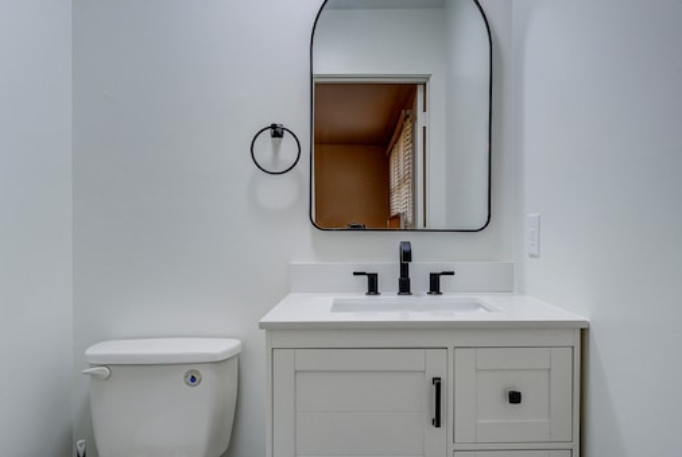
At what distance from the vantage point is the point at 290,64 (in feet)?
4.96

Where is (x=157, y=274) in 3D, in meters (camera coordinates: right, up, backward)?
(-0.66, -0.17, -1.52)

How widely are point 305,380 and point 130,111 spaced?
1156mm

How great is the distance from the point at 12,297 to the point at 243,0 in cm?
122

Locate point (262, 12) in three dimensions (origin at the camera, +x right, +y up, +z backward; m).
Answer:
(-0.28, 0.77, -1.52)

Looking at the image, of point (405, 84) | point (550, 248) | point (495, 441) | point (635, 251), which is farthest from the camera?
point (405, 84)

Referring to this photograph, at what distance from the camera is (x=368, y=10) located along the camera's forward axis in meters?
1.48

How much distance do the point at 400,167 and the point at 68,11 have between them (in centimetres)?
129

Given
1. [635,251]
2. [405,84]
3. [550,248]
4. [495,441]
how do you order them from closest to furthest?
[635,251]
[495,441]
[550,248]
[405,84]

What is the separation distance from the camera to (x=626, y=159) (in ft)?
2.78

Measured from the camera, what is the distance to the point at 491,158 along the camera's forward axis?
1504mm

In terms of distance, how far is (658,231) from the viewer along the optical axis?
0.75 meters

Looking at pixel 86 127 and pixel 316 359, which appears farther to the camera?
pixel 86 127

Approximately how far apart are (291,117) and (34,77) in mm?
810

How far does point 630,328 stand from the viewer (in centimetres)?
83

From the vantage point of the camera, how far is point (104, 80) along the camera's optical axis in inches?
60.3

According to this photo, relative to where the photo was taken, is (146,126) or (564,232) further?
(146,126)

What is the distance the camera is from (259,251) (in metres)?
1.51

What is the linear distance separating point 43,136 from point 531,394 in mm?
1653

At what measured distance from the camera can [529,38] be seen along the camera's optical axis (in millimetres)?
1349

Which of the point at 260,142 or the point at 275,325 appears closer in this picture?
the point at 275,325

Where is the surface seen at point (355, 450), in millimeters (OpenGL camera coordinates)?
(35, -538, -985)

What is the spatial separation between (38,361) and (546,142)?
1.74 metres
